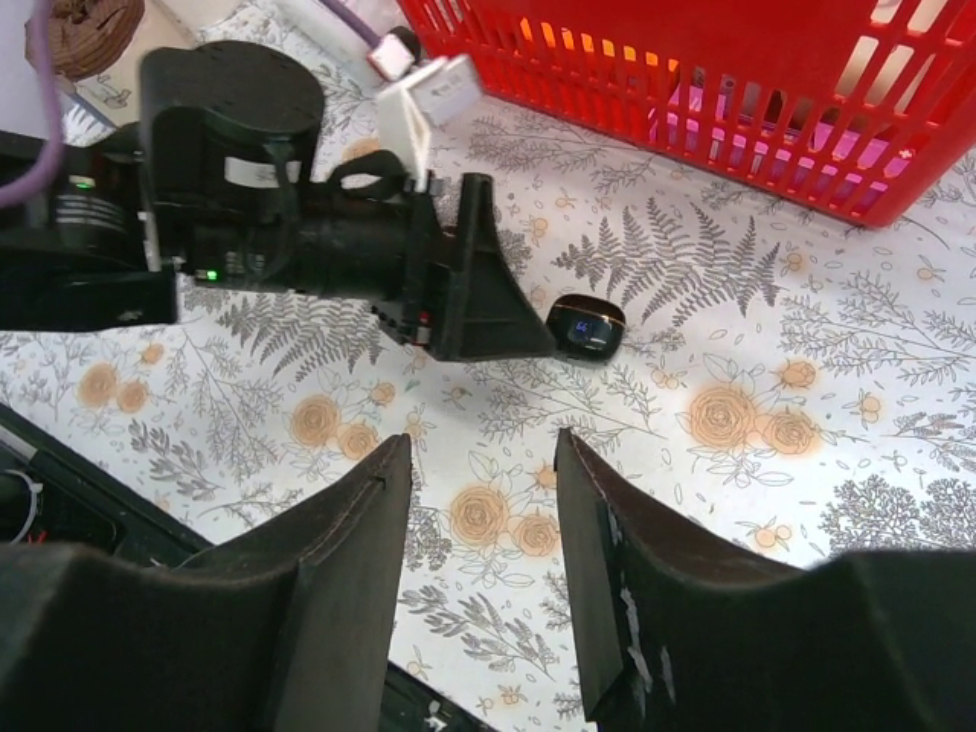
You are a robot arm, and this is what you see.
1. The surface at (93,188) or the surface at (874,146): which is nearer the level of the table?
the surface at (874,146)
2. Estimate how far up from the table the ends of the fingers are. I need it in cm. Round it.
26 centimeters
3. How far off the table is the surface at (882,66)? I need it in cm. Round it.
14 centimeters
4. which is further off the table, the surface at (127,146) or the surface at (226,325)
the surface at (127,146)
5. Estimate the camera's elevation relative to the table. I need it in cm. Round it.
40 centimeters
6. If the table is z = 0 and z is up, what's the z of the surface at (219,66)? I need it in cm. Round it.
24 centimeters
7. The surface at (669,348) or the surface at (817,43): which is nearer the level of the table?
the surface at (669,348)
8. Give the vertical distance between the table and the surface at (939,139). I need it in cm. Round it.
11 centimeters
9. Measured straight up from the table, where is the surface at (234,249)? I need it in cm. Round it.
18 centimeters
